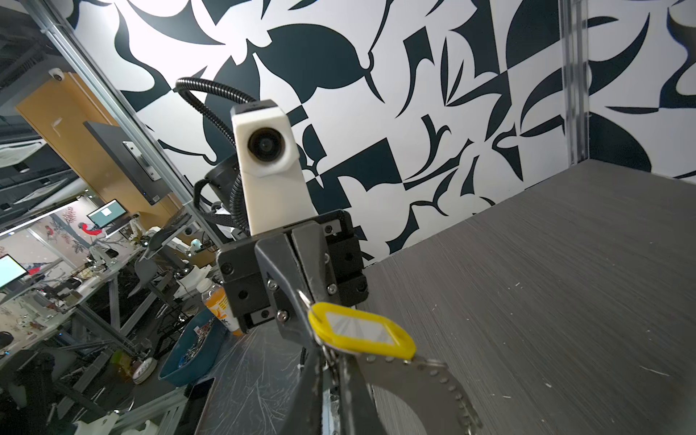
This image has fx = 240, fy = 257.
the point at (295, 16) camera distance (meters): 0.541
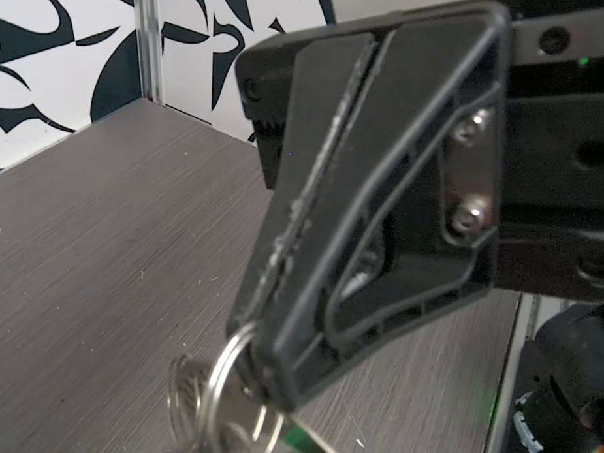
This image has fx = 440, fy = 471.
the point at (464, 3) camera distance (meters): 0.115
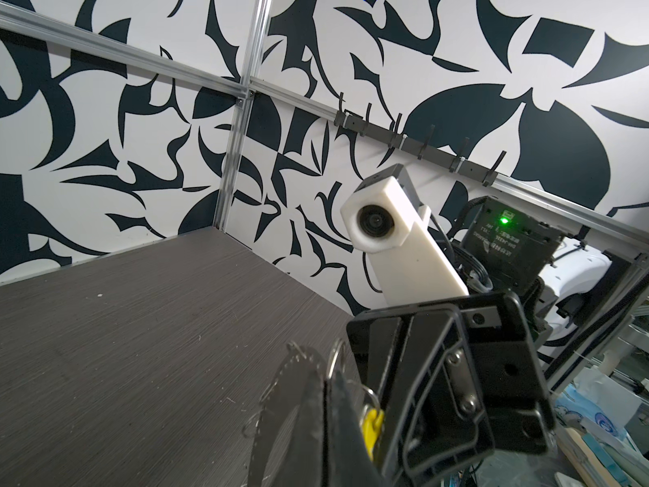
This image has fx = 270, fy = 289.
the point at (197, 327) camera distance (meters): 0.556
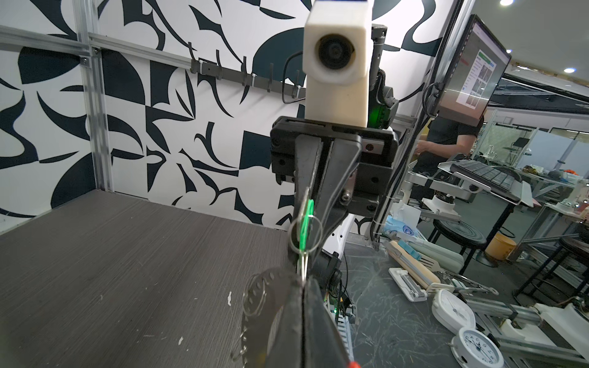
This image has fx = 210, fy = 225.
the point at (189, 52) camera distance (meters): 0.620
